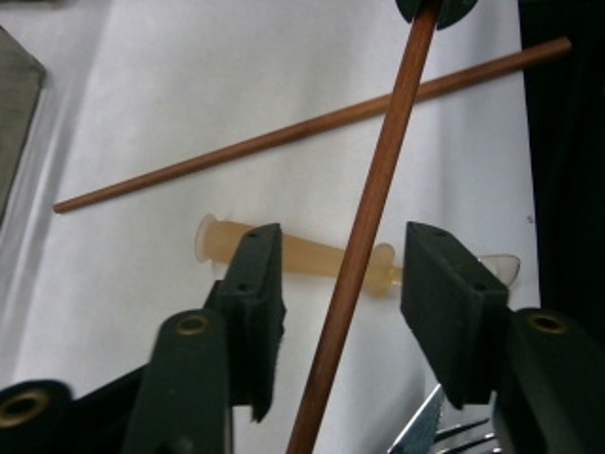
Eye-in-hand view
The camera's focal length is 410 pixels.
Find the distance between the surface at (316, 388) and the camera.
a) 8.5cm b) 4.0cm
a)
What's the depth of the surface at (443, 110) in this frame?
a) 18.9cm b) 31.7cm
a)
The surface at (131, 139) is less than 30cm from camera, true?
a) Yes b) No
a)
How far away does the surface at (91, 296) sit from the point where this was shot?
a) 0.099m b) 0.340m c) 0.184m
c)
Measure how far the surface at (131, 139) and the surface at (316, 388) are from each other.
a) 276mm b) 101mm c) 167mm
c)
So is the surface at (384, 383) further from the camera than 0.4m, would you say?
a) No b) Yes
a)
